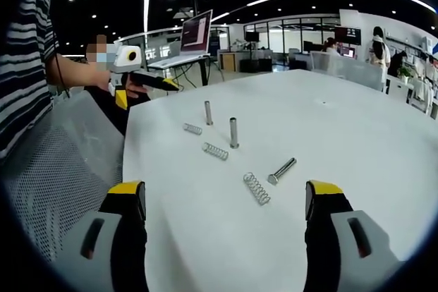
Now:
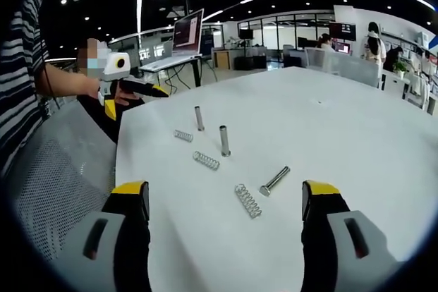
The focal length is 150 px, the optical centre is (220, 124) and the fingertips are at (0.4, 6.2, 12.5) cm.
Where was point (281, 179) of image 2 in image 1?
[289, 169]
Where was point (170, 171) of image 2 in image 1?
[179, 161]
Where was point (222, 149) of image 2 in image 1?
[231, 141]
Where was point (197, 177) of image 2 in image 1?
[206, 166]
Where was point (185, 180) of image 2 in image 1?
[195, 169]
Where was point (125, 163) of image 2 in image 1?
[132, 155]
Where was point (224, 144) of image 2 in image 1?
[233, 136]
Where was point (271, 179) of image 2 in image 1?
[279, 169]
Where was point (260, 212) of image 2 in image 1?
[269, 199]
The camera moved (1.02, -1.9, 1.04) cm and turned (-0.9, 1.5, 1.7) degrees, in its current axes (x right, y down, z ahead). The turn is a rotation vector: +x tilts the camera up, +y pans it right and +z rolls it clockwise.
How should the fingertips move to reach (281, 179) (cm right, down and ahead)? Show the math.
Match in image 1: (289, 169)
Lens distortion: too large to triangulate
Depth ≈ 20.7 cm
Right of the camera ≈ 9.5 cm
Down from the camera ≈ 8.5 cm
Offset = (right, down, depth) - fingertips = (9.5, 8.5, 20.7) - (0.4, 6.2, 12.5) = (9.1, 2.3, 8.2) cm
Is that point where the fingertips would close? no
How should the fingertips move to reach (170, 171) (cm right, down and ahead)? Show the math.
Match in image 1: (179, 161)
Lens distortion: too large to triangulate
Depth ≈ 24.9 cm
Right of the camera ≈ -9.0 cm
Down from the camera ≈ 8.5 cm
Offset = (right, down, depth) - fingertips = (-9.0, 8.5, 24.9) - (0.4, 6.2, 12.5) = (-9.4, 2.3, 12.4) cm
Is that point where the fingertips would close? no
